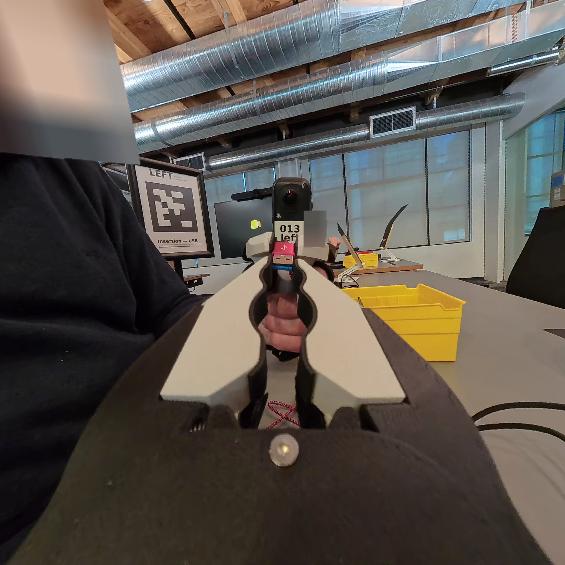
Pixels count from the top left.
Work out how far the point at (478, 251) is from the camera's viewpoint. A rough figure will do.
461 cm
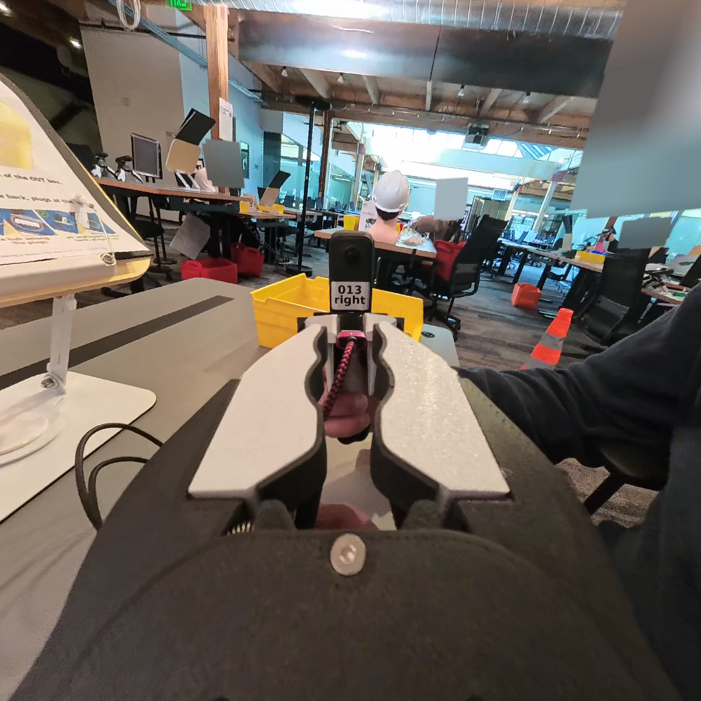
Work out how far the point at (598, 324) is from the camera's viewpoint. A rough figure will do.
216 cm
